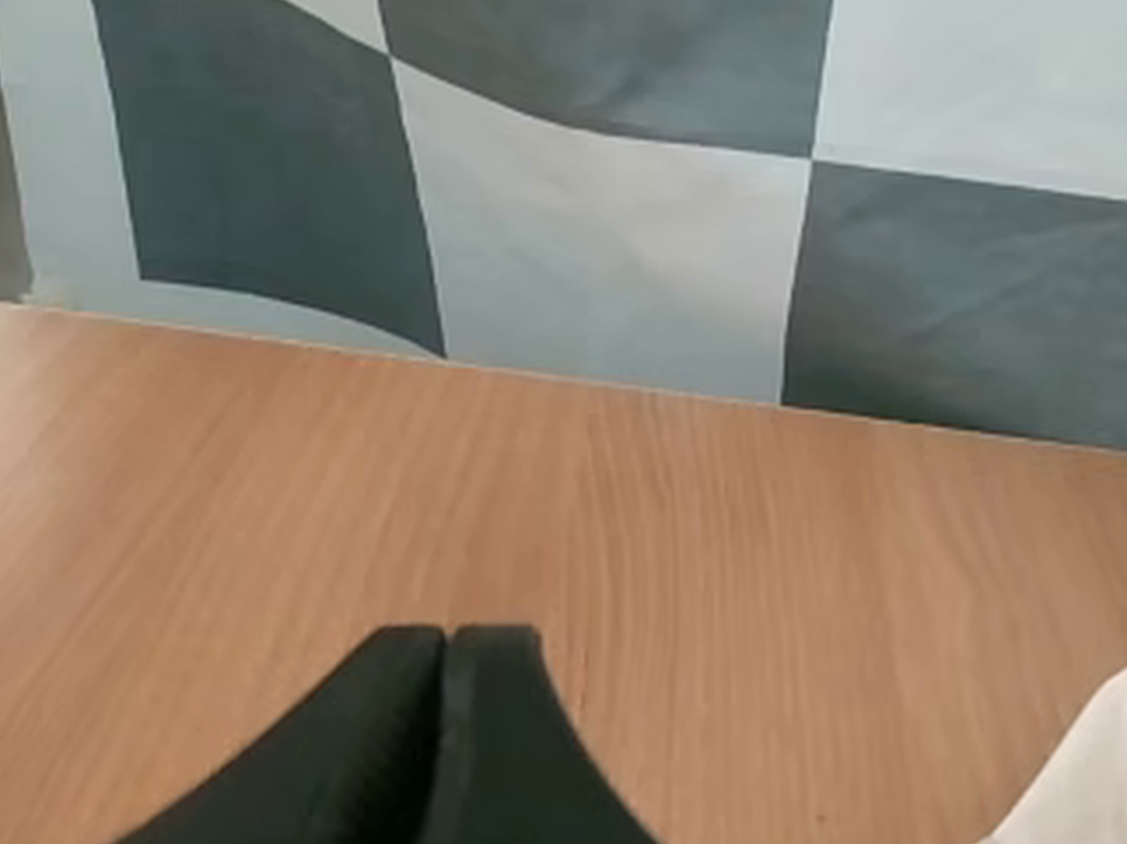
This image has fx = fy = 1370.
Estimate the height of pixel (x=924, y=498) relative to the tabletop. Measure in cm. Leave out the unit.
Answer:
0.0
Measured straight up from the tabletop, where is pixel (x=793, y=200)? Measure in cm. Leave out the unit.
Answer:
6.3
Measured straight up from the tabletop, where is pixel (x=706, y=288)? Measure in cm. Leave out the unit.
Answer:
3.0
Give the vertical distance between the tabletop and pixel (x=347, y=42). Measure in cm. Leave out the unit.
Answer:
9.1
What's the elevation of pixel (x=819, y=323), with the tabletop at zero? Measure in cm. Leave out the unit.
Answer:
2.5
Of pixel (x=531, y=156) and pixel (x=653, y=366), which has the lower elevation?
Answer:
pixel (x=653, y=366)
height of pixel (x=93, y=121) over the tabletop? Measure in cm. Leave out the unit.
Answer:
4.5
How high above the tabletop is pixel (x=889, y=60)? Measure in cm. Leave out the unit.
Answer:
11.0
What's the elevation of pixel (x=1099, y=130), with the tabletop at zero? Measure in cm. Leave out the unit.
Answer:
9.7
